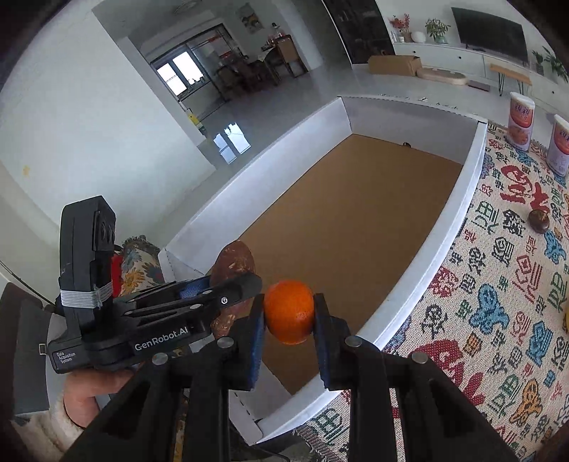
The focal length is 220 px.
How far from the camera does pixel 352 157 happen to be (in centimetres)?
37.6

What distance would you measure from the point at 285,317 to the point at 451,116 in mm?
343

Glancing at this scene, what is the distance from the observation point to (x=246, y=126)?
2.412 meters

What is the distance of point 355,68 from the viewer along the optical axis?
2368 mm

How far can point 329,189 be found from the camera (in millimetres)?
353

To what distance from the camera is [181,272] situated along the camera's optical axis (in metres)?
0.281

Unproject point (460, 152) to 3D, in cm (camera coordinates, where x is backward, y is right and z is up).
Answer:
(-24.1, 27.1, 14.5)

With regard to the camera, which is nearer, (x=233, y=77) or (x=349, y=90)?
(x=349, y=90)

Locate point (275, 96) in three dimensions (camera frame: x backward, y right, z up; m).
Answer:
(-2.806, -0.196, 2.278)

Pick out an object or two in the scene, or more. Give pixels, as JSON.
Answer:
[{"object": "patterned cloth", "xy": [498, 284]}, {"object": "dark round fruit", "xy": [539, 220]}, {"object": "sweet potato", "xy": [233, 265]}]

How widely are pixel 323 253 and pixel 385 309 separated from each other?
15.4 cm

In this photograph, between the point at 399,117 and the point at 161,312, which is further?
the point at 399,117

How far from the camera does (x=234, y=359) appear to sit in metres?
0.070

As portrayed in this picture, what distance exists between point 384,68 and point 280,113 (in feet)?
4.770

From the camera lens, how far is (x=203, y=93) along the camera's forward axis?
12.505 ft

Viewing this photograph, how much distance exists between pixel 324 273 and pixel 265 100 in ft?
11.341

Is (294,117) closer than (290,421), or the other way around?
(290,421)

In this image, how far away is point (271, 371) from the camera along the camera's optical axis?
0.228 m
